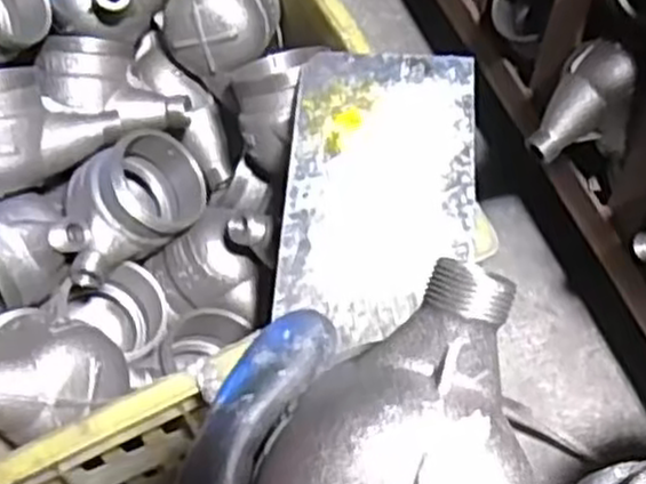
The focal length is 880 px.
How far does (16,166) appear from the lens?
0.600m

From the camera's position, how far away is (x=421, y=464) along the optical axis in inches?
8.99

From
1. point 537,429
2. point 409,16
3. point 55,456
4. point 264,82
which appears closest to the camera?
point 55,456

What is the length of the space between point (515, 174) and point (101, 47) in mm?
459

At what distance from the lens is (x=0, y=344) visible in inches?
21.77

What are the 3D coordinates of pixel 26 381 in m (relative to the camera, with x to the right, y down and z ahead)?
(-0.170, 0.080, 0.508)

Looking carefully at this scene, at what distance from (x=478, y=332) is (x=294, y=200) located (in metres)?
0.322

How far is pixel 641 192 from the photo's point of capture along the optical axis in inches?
26.86

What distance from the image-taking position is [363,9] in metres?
1.049

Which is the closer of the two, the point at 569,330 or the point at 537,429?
the point at 537,429

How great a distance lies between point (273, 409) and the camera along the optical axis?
26.3cm

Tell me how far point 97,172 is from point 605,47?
0.382 meters

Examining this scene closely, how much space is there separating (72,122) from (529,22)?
0.430m

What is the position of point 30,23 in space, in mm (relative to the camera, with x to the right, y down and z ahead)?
(-220, -165, 666)

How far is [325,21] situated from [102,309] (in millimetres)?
285

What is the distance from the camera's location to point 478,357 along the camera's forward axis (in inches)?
9.98

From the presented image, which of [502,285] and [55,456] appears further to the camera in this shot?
[55,456]

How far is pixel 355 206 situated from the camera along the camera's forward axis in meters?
0.560

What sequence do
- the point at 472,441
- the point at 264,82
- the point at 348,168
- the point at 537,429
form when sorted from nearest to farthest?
1. the point at 472,441
2. the point at 348,168
3. the point at 264,82
4. the point at 537,429

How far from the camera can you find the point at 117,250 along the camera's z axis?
0.627m

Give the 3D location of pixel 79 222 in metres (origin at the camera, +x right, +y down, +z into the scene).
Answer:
(-0.171, -0.014, 0.620)

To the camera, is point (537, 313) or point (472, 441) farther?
point (537, 313)

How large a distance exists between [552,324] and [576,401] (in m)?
0.079
